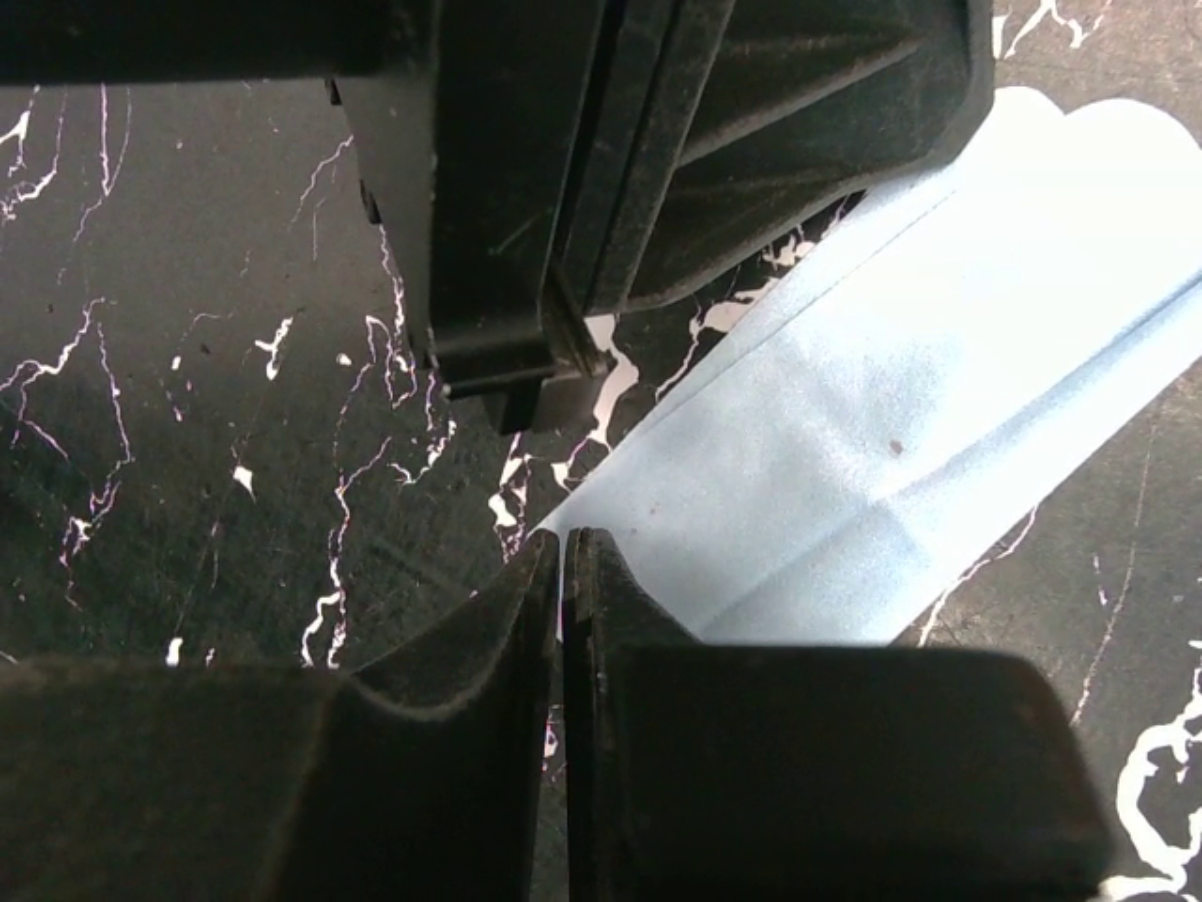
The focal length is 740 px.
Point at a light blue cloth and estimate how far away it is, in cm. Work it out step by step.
Location: (1000, 309)
Endpoints: (805, 261), (1030, 508)
Apparent span = sqrt((1030 - 805)^2 + (508 - 261)^2) = 334 px
Physical span ≈ 6.0 cm
Depth = focal length * physical span / apparent span = 740 * 6.0 / 334 = 13.3 cm
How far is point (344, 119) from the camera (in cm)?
16.3
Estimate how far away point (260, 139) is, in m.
0.17
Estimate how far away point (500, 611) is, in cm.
9.7
